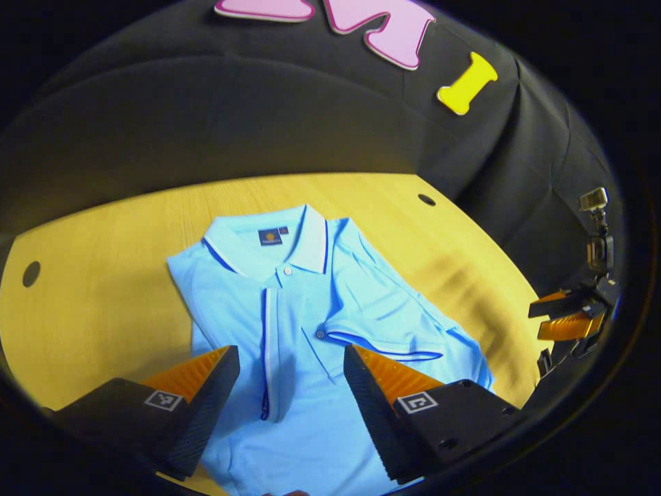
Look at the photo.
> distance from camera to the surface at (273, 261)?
261 millimeters
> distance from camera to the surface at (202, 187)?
338 millimeters
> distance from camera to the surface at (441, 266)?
358 millimeters
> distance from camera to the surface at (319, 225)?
323 millimeters
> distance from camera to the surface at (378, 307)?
244 millimeters
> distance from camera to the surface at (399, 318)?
239 millimeters
